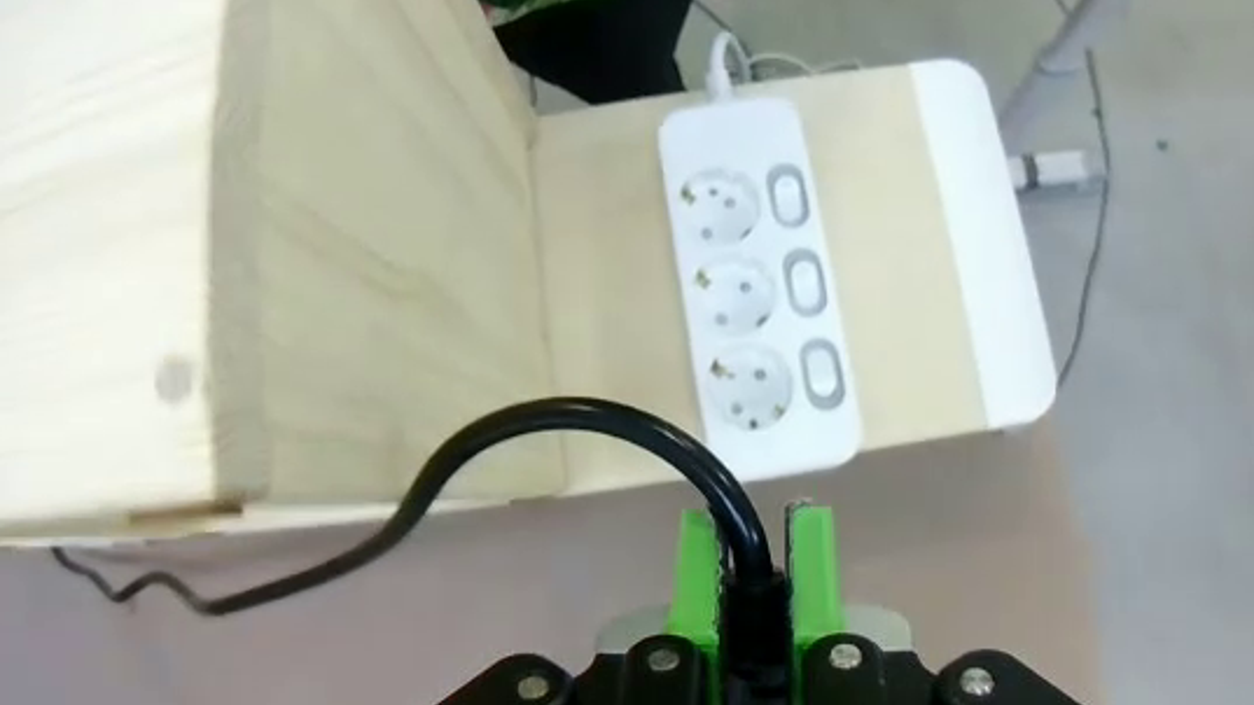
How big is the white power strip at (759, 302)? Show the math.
Actual span ≈ 17.7 cm
Endpoints: (724, 102), (790, 474)
Apparent span = √((790 − 724)² + (474 − 102)²) = 378 px
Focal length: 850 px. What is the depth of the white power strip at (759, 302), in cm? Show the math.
Distance from the camera = focal length × actual span ÷ apparent span = 850 × 17.7 ÷ 378 = 39.8 cm
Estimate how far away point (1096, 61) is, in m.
1.480
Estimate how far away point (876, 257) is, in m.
0.421
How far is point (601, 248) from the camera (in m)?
0.425
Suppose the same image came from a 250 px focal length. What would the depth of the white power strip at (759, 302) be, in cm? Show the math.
Distance from the camera = focal length × actual span ÷ apparent span = 250 × 17.7 ÷ 378 = 11.7 cm
